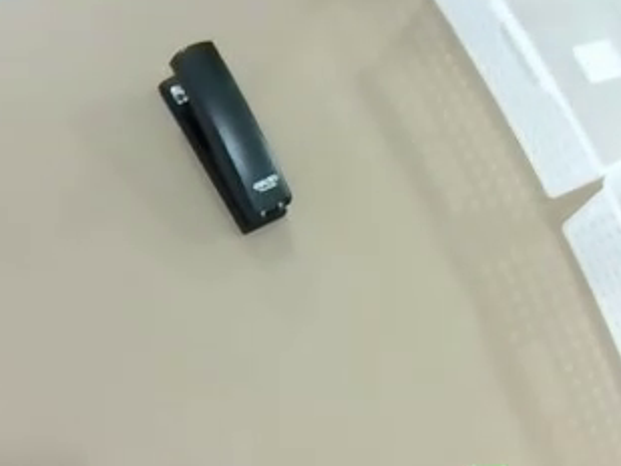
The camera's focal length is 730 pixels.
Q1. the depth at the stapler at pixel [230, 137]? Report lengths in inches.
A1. Around 17.0 inches

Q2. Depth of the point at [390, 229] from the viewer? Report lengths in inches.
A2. Around 19.4 inches

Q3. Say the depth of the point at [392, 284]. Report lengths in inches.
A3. Around 18.9 inches

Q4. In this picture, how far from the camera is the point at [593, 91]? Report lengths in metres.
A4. Around 0.590 metres

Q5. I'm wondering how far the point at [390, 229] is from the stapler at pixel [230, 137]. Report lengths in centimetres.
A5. Around 13.1 centimetres

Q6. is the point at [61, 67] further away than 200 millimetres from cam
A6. Yes

